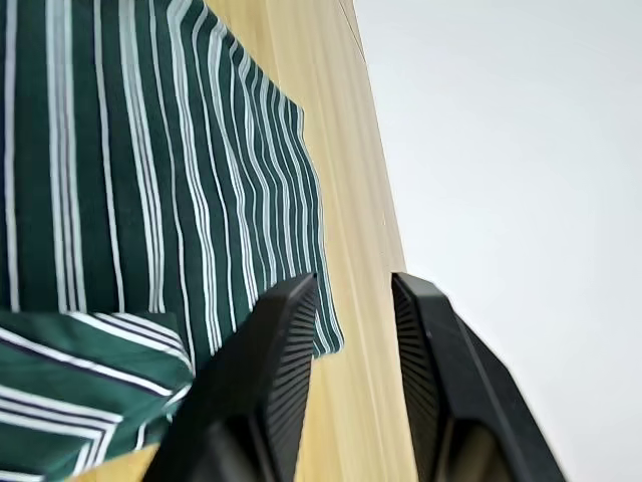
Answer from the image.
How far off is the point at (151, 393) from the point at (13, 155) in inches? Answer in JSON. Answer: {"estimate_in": 4.1}
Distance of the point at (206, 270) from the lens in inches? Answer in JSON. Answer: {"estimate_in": 7.1}
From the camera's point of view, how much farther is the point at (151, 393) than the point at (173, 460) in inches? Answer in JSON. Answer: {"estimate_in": 3.0}
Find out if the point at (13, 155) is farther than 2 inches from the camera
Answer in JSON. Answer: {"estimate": true}
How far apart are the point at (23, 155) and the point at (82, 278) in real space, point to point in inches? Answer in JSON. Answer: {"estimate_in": 2.0}
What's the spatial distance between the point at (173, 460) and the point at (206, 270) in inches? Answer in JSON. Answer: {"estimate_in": 5.6}
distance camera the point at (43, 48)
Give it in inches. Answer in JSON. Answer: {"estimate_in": 5.0}
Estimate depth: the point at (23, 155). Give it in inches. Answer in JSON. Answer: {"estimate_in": 4.5}
